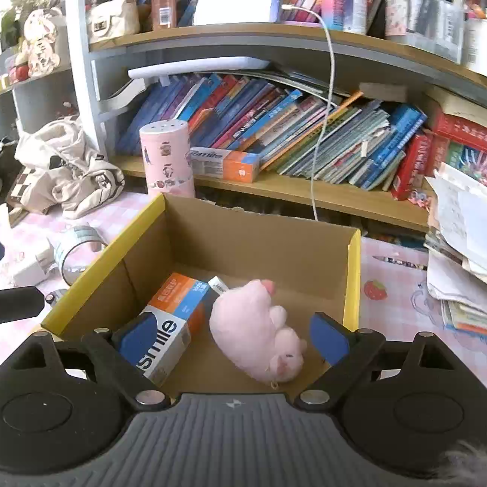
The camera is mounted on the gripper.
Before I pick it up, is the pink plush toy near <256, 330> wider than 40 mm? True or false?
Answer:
true
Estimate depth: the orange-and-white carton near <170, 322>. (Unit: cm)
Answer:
roughly 28.7 cm
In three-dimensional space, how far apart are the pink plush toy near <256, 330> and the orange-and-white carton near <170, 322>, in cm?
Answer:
roughly 9.4 cm
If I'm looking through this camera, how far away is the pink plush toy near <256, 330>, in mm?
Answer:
roughly 254 mm
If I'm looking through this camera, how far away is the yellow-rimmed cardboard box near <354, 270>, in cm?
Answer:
roughly 24.3 cm
